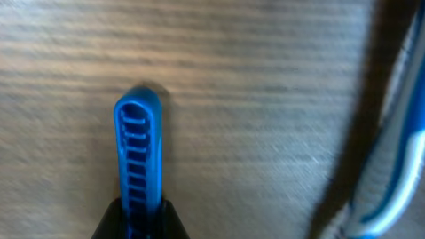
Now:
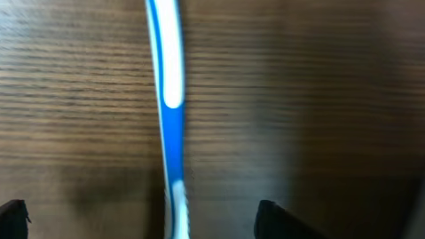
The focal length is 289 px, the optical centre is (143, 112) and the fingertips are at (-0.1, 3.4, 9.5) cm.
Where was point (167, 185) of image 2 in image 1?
[393, 134]
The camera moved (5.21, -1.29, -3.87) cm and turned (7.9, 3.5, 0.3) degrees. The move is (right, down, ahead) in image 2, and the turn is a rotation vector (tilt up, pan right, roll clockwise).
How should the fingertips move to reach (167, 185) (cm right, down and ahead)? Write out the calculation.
Same point in image 1: (393, 134)
Lens distortion: small
With the camera's turn undone = (393, 134) rotated by (-7.9, -3.5, -0.3) degrees = (368, 171)
Disparity in x = 368 - 167 = 201 px
Pixels from centre = 368 - 143 = 225 px
Depth = (focal length * move right - pixels from centre * move ahead) / disparity = (289 * 5.21 - 225 * (-3.87)) / 201 = (1505.69 - (-870.75)) / 201 = 2376.44 / 201 = 11.8 cm
Right of the camera = (x - centre x) * depth / focal length = (167 - 143) * 11.8 / 289 = 1.0 cm
Down from the camera = (y - centre y) * depth / focal length = (185 - 112) * 11.8 / 289 = 3.0 cm
Offset = (right, down, depth) - fingertips = (1.0, 3.0, 11.8) - (-0.1, 3.4, 9.5) = (1.1, -0.4, 2.3) cm
Between the fingers? no
